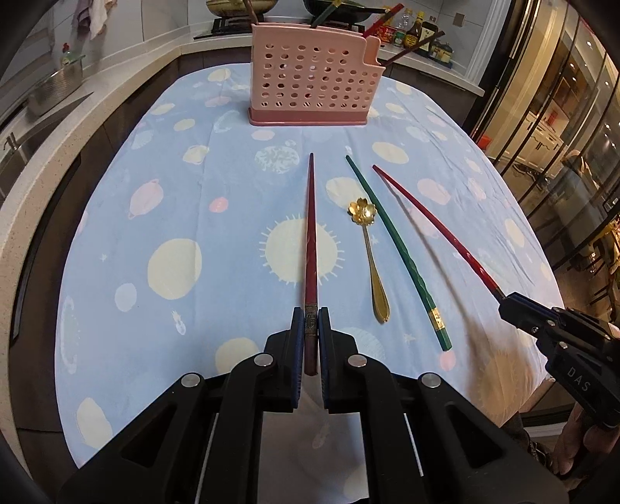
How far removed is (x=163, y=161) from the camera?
232 mm

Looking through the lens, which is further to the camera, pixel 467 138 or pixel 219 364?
pixel 467 138

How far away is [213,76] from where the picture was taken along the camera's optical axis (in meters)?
0.382

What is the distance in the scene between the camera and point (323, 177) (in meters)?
0.249

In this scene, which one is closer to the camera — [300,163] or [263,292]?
[263,292]

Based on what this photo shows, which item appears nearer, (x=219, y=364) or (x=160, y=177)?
(x=219, y=364)

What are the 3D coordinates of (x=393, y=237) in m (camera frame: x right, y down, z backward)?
(0.080, -0.013, -0.219)

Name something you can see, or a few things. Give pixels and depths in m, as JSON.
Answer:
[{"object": "slim gold metal spoon", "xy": [370, 264], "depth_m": 0.201}, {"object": "long green chopstick", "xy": [405, 256], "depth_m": 0.209}, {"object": "tabletop", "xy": [163, 217], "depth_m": 0.194}, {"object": "pink plastic utensil holder", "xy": [310, 74], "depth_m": 0.241}, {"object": "dark red chopstick", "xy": [310, 237], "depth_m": 0.197}]

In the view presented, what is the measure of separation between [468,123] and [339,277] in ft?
4.273

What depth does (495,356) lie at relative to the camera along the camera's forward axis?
0.165 metres

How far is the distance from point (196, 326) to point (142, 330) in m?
0.047

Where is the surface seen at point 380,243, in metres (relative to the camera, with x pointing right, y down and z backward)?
(0.065, -0.008, -0.215)

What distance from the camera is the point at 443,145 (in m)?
0.353

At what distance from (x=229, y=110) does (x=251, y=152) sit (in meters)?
0.126

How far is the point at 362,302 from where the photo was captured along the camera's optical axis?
182 millimetres

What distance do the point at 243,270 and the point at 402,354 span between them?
14.1 centimetres

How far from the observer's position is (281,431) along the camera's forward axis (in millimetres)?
124

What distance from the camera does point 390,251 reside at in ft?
0.696
